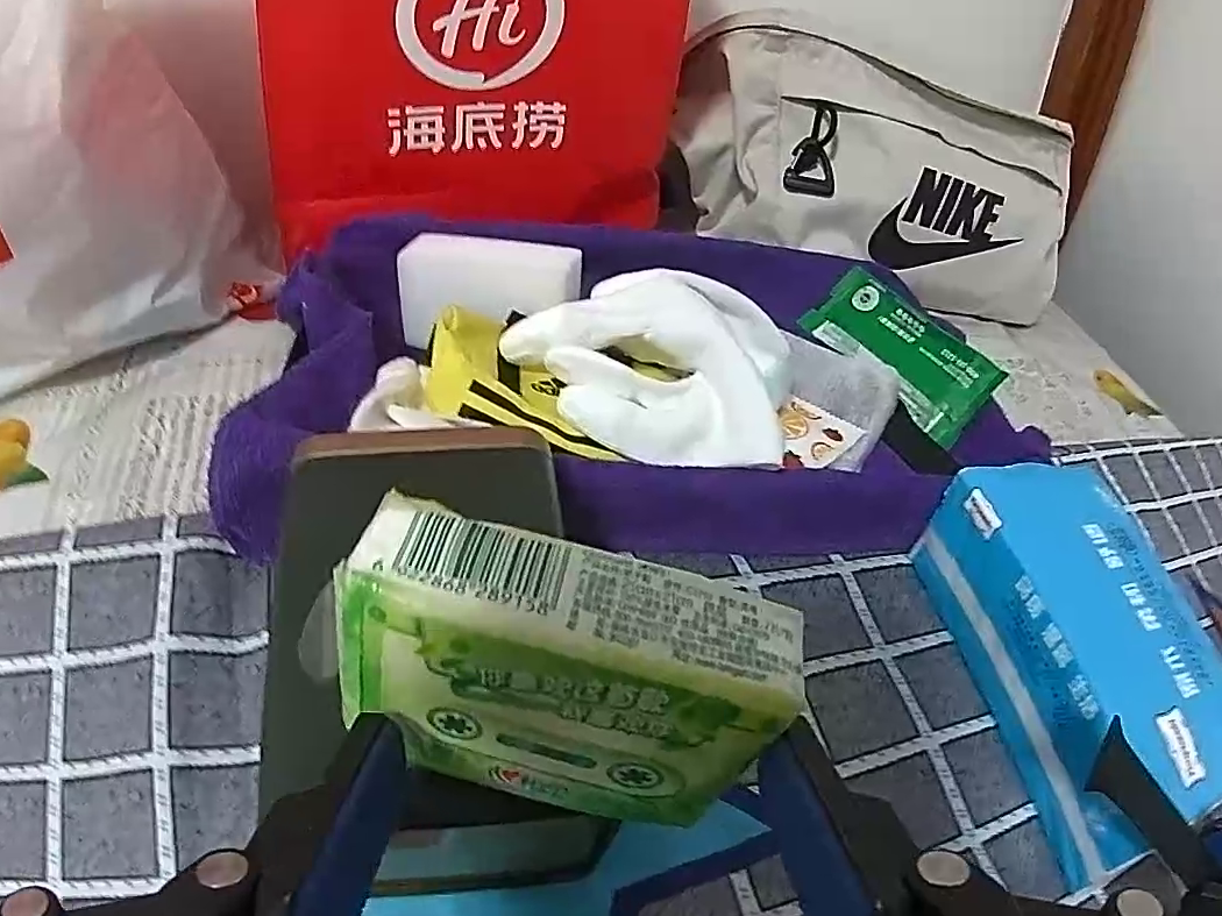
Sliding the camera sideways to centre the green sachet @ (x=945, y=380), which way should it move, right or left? right
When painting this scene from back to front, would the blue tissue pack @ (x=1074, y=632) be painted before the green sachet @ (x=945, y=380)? no
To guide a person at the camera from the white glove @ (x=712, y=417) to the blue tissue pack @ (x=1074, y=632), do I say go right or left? right
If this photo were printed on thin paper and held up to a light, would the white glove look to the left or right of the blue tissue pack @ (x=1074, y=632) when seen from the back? right
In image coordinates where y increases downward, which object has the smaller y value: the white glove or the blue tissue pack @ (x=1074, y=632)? the white glove
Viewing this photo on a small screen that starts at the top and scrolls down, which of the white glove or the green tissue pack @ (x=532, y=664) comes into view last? the green tissue pack
